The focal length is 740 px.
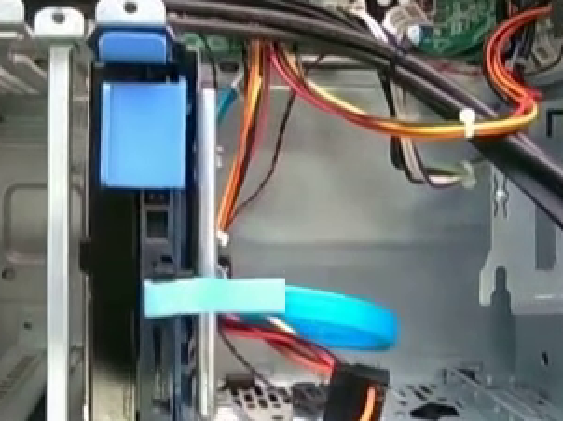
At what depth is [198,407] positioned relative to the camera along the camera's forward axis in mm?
199

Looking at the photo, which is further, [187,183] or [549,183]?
[549,183]

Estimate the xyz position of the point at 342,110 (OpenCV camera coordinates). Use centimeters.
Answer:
(2.1, -3.6, 26.3)

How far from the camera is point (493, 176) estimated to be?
0.30 meters

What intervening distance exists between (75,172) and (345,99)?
0.19 m

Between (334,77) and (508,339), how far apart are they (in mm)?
151

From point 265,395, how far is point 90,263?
0.16 metres

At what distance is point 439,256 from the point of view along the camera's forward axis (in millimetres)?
362

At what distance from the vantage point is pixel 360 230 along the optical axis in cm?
35.6

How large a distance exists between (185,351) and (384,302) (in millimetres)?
178

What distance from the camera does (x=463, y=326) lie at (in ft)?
1.20

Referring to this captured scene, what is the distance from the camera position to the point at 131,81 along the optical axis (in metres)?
0.18

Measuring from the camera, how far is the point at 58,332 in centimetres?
18.6

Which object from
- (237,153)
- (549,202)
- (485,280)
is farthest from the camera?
(485,280)

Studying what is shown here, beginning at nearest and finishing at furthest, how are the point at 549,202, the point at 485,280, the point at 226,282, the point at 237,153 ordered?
1. the point at 226,282
2. the point at 549,202
3. the point at 237,153
4. the point at 485,280

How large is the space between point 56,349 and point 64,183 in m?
0.04

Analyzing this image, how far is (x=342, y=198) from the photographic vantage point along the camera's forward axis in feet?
1.16

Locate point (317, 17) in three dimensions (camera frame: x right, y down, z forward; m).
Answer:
(0.013, -0.071, 0.271)

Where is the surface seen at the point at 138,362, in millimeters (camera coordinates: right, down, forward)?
(-37, 39, 191)

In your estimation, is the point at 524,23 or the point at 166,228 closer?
the point at 166,228

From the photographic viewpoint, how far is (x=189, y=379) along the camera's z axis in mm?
198

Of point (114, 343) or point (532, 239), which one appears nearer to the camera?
point (114, 343)

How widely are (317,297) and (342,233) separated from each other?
17.1cm
